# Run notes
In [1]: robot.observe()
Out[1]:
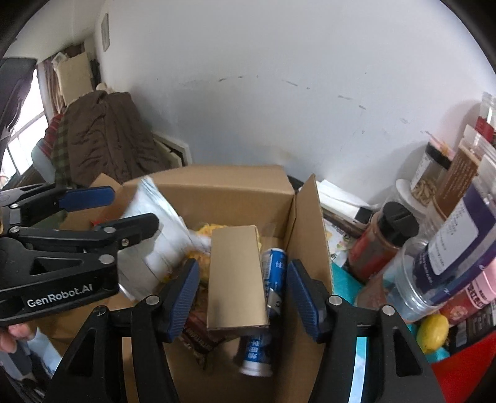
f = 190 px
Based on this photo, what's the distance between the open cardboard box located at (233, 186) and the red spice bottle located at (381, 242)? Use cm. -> 19.6 cm.
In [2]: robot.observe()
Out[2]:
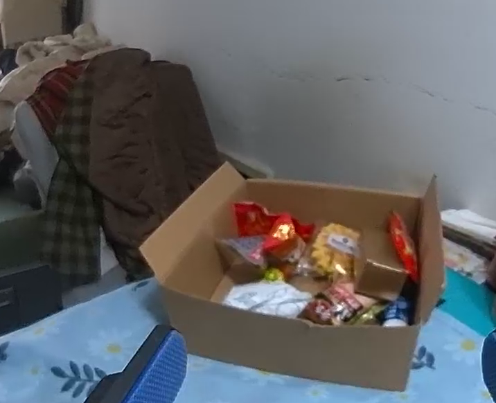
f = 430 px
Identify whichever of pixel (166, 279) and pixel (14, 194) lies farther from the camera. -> Pixel (14, 194).
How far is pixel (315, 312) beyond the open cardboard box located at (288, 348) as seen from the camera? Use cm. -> 5.4 cm.
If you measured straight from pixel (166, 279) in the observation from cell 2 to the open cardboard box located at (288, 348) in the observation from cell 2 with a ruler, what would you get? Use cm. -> 13.0 cm.
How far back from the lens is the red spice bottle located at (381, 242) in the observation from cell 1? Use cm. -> 17.3 cm.
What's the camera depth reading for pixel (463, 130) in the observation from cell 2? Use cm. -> 59.3 cm.
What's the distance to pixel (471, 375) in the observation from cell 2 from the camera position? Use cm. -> 34.3 cm.
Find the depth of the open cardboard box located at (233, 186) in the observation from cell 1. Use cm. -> 24.6 cm.
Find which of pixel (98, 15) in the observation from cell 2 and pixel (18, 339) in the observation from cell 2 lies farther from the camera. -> Pixel (98, 15) in the observation from cell 2.
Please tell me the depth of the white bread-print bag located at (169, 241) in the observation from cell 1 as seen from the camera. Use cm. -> 16.3 cm.
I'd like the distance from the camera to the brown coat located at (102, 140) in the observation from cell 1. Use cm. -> 50.1 cm.
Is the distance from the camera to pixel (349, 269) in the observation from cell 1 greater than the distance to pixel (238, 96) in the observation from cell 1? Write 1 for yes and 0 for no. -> 0
